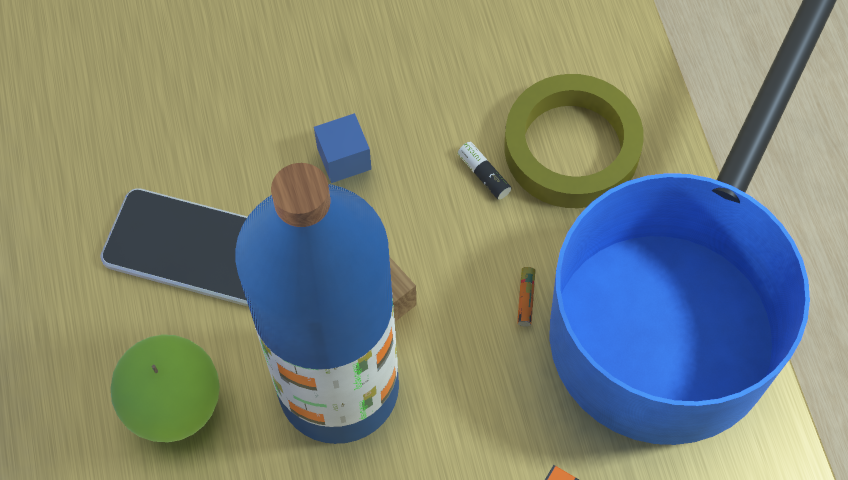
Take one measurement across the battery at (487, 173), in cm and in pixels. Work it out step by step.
Real size ~ 5.3 cm
Opposite edges: (462, 146), (506, 195)
Size in pixels = sqrt((506 - 462)**2 + (195 - 146)**2) = 66 px
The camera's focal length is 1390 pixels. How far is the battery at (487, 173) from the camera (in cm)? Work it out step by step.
Depth = focal length * real size / size in pixels = 1390 * 5.3 / 66 = 111.6 cm
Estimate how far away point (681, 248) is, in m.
1.05
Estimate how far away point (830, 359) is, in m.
1.77
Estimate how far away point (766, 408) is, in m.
1.00
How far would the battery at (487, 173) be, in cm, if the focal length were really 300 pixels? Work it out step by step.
Depth = focal length * real size / size in pixels = 300 * 5.3 / 66 = 24.1 cm
